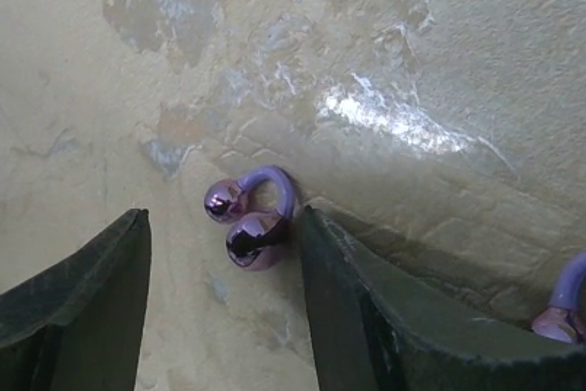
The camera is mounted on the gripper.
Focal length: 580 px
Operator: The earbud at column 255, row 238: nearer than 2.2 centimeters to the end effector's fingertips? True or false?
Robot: True.
